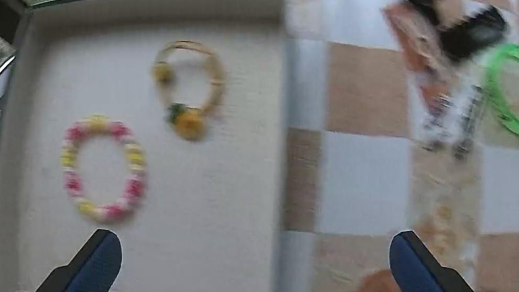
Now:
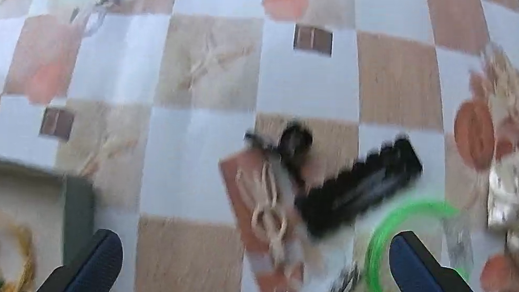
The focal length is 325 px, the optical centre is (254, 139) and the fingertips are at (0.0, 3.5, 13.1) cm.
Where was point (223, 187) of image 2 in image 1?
[387, 24]
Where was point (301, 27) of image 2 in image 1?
out of view
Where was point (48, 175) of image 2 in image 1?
out of view
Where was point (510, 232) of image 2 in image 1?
out of view
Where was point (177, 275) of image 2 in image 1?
[360, 87]
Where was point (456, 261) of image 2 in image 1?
out of view
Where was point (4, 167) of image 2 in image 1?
out of view
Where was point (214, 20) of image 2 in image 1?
out of view
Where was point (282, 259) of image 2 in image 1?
[436, 74]
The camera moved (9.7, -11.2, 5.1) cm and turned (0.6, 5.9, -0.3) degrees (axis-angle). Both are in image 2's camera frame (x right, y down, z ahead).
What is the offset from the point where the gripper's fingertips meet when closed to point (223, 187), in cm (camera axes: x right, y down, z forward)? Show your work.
Match in image 1: (387, 24)
Lens distortion: too large to triangulate
Depth by eye ≈ 18.4 cm
Right of the camera = (x − centre x) × depth ÷ focal length = (223 − 254) × 18.4 ÷ 325 = -1.8 cm
Down from the camera = (y − centre y) × depth ÷ focal length = (187 − 139) × 18.4 ÷ 325 = 2.7 cm
From the fingertips = (right, down, depth) − fingertips = (-1.8, 2.7, 18.4) − (0.0, 3.5, 13.1) = (-1.8, -0.8, 5.3) cm
Would closing now pinch that exact spot? no
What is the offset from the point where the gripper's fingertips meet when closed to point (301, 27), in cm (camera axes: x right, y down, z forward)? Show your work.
Match in image 1: out of view, so can't triangulate
Depth by eye ≈ 20.6 cm
Right of the camera ≈ 3.1 cm
Down from the camera ≈ -7.4 cm
From the fingertips = (right, down, depth) − fingertips = (3.1, -7.4, 20.6) − (0.0, 3.5, 13.1) = (3.1, -10.9, 7.5) cm
Would closing now pinch that exact spot? no
